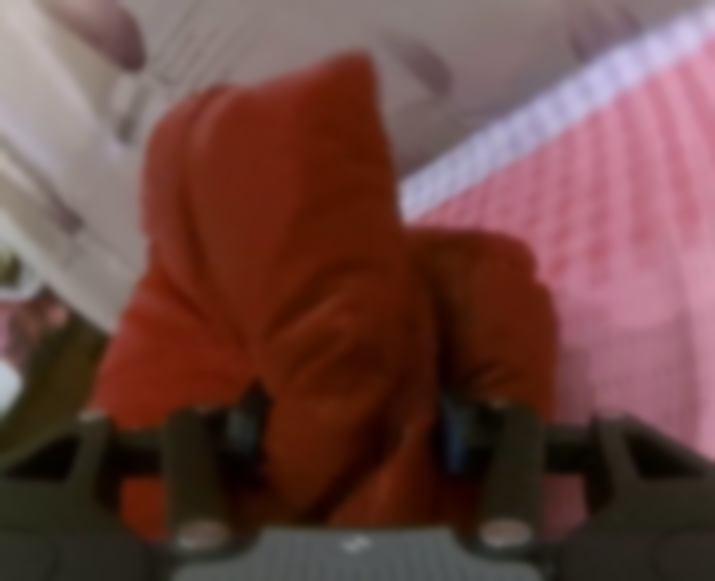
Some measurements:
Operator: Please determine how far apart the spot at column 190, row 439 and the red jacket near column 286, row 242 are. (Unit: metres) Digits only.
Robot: 0.041
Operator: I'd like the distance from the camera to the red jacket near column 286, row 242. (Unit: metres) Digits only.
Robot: 0.097
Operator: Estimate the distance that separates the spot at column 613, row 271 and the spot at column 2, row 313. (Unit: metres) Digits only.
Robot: 1.392
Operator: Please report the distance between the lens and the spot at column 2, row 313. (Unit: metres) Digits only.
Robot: 1.113
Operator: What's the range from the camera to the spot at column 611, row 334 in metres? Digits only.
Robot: 0.194
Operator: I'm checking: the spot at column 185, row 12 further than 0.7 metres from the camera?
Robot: no
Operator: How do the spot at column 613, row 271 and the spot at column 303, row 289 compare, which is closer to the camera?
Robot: spot at column 303, row 289
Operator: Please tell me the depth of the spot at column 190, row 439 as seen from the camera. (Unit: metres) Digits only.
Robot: 0.079
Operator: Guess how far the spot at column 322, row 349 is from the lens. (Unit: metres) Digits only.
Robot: 0.096
